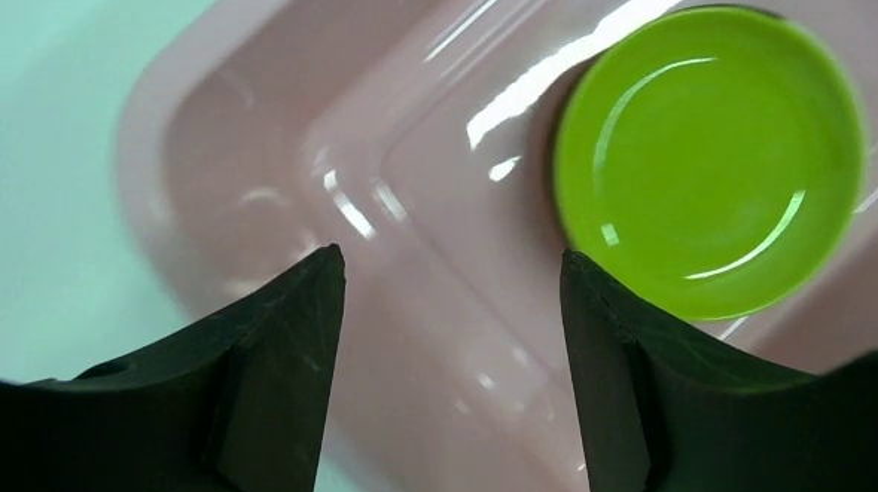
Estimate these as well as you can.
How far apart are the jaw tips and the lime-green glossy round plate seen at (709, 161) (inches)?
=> ~8.0 inches.
